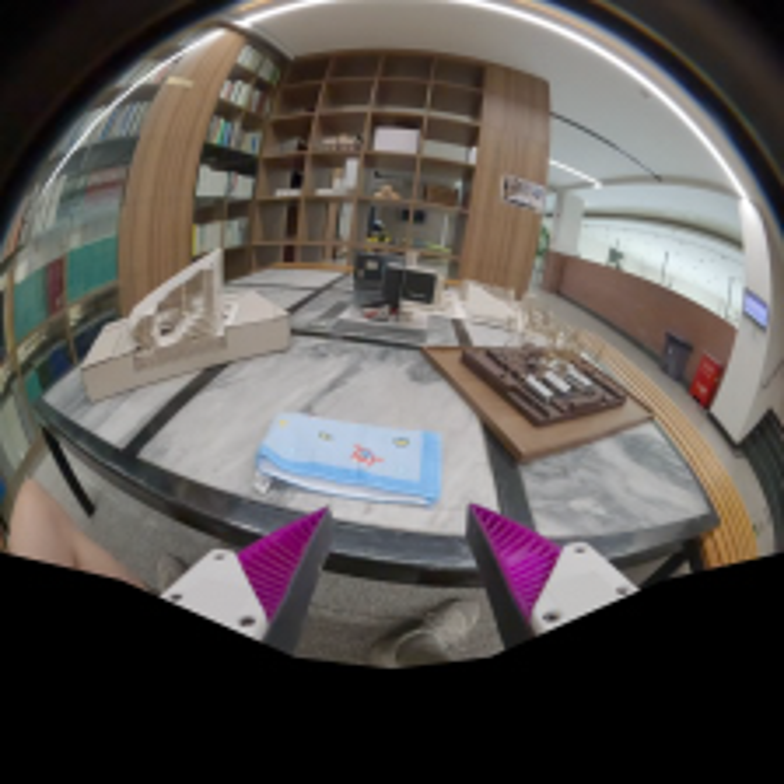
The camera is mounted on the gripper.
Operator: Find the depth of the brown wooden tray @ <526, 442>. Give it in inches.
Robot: 19.6 inches
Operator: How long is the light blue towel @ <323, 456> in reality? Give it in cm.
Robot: 23.8 centimeters
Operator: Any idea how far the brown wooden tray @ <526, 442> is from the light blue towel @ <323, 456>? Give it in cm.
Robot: 34.2 centimeters
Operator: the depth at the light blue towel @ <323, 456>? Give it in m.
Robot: 0.399 meters
